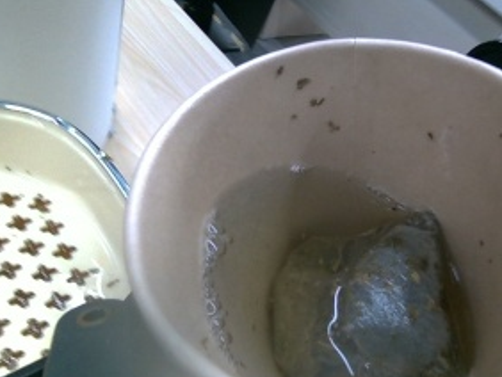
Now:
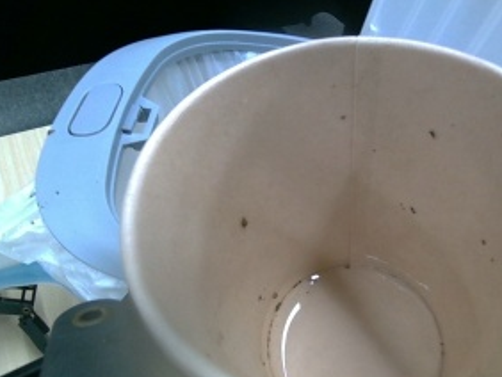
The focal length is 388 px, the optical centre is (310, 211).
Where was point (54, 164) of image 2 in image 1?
out of view
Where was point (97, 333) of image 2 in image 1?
on the gripper
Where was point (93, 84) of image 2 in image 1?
out of view
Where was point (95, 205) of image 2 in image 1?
out of view
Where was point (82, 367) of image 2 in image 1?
on the gripper
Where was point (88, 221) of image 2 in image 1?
out of view
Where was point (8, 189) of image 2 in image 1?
out of view
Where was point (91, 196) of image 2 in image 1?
out of view
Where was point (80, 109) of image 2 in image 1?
out of view
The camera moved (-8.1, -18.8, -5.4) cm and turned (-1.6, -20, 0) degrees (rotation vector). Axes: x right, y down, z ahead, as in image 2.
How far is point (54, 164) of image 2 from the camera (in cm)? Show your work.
In image 1: out of view, so can't triangulate
Depth ≈ 18.0 cm
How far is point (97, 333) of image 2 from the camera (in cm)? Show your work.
In image 1: it moves with the camera, so can't triangulate
Depth ≈ 6.3 cm
